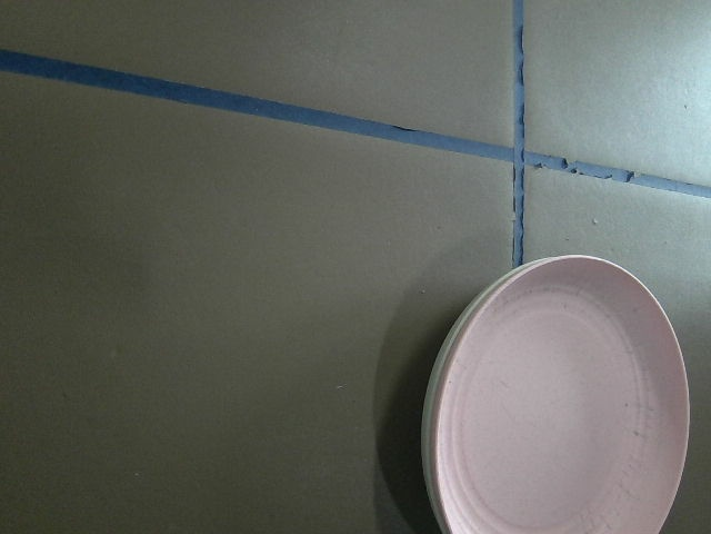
Prompt: please estimate depth for the matching cream-white plate located at (428, 439)
Measure in metres. Tell me briefly.
Response: Somewhere near 0.300 metres.

Prompt: From the viewpoint of this shot, is the point at (38, 97) under 0.1 metres away?
Response: No

Prompt: i need the depth for the point at (438, 447)
Measure in metres. Tell me briefly.
Response: 0.291 metres, roughly.

Prompt: Answer this for the image: the point at (497, 453) closer to the camera than the point at (178, 354)?
Response: No

Prompt: Is the point at (309, 451) further back in the scene than the point at (569, 21)?
Response: No

